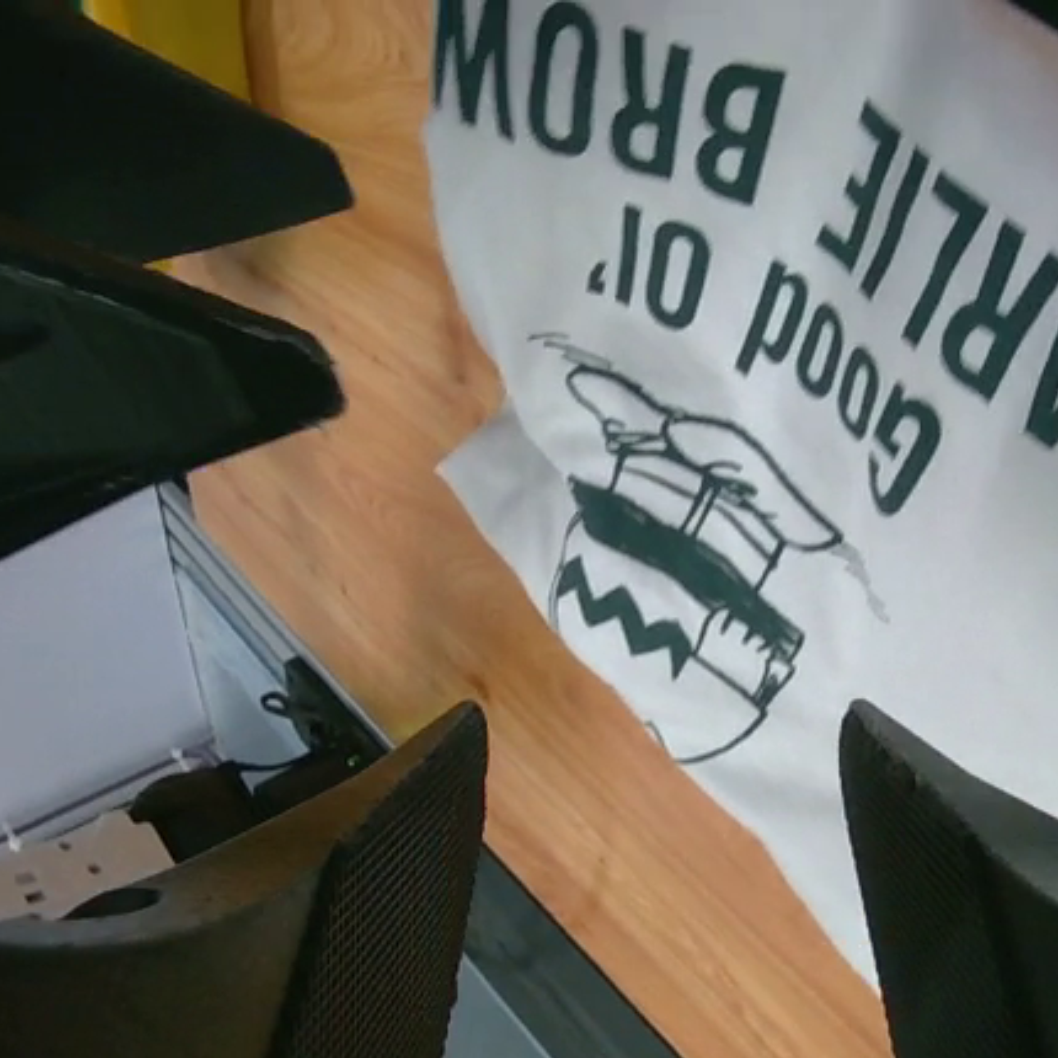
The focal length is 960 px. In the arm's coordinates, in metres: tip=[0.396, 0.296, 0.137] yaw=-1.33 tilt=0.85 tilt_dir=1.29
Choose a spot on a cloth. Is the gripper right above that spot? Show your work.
Cloth: pixel (938, 394)
Going straight down, the gripper lands at: (934, 559)
Gap right in the image ~ 0.000 m
Gap up in the image ~ 0.036 m
Image right, in the arm's axes = (cos(yaw), sin(yaw)) = (cos(-1.33), sin(-1.33)) = (0.238, -0.971)
Image up, in the arm's axes = (-sin(yaw), cos(yaw)) = (0.971, 0.238)
Move = gap right * image right + gap up * image up = 0.000 * (0.238, -0.971) + 0.036 * (0.971, 0.238) = (0.035, 0.009) m
New position = tip + move = (0.396, 0.296) + (0.035, 0.009) = (0.431, 0.305) m
Length of the move = sqrt(0.035**2 + 0.009**2) = 0.036 m
Lined up (within 0.02 m)? 0.036 >= 0.02, so no
